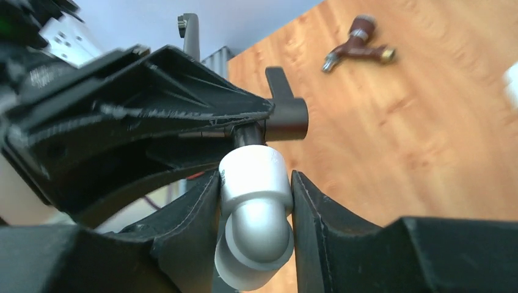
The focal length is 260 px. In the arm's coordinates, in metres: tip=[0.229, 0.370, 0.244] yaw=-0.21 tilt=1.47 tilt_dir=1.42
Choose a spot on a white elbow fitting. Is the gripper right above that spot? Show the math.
White elbow fitting: at (254, 247)
Where the gripper would land: (245, 176)
Error right in the image ≈ 0.015 m
Error up in the image ≈ -0.043 m
Image right, in the arm's axes = (cos(yaw), sin(yaw)) = (cos(-0.21), sin(-0.21)) = (0.978, -0.208)
Image up, in the arm's axes = (-sin(yaw), cos(yaw)) = (0.208, 0.978)
Move = error right × image right + error up × image up = 0.015 × (0.978, -0.208) + (-0.043) × (0.208, 0.978) = (0.006, -0.045) m
Goal = tip + move = (0.229, 0.370) + (0.006, -0.045) = (0.235, 0.325) m
Length of the move = √(0.006² + (-0.045)²) = 0.045 m
Lined up (within 0.02 m)? 0.045 ≥ 0.02, so no
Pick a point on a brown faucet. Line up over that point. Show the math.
Brown faucet: at (353, 49)
Where the gripper would land: (245, 176)
Error right in the image ≈ 0.070 m
Error up in the image ≈ 0.296 m
Image right, in the arm's axes = (cos(yaw), sin(yaw)) = (cos(-0.21), sin(-0.21)) = (0.978, -0.208)
Image up, in the arm's axes = (-sin(yaw), cos(yaw)) = (0.208, 0.978)
Move = error right × image right + error up × image up = 0.070 × (0.978, -0.208) + 0.296 × (0.208, 0.978) = (0.130, 0.275) m
Goal = tip + move = (0.229, 0.370) + (0.130, 0.275) = (0.359, 0.645) m
Length of the move = √(0.130² + 0.275²) = 0.304 m
Lined up already (within 0.02 m)? 0.304 ≥ 0.02, so no
